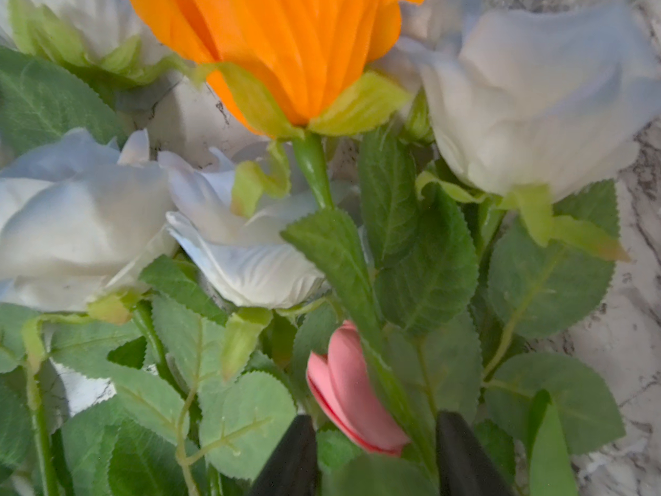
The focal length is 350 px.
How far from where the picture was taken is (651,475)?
5.36 inches

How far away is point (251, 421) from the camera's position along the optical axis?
0.14 meters

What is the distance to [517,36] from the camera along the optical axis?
3.30 inches

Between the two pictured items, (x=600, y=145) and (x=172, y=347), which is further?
(x=172, y=347)

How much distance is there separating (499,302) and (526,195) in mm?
47

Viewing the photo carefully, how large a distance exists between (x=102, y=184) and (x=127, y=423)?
0.10 m

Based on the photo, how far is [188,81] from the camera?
17.1 cm

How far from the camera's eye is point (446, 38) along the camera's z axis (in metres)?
0.10

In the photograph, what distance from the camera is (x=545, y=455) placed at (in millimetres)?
105

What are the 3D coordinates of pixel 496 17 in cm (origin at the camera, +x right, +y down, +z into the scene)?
(4.4, -5.7, 8.6)

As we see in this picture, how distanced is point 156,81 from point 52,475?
166 mm

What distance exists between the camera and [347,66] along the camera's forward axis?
79 millimetres

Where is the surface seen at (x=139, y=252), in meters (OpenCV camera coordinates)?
(-0.059, 0.001, 0.118)

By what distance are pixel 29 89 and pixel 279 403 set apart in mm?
141

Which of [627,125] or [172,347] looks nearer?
[627,125]

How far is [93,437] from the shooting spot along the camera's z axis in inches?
6.73

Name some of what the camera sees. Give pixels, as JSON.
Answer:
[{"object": "pink bud", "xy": [347, 388]}]
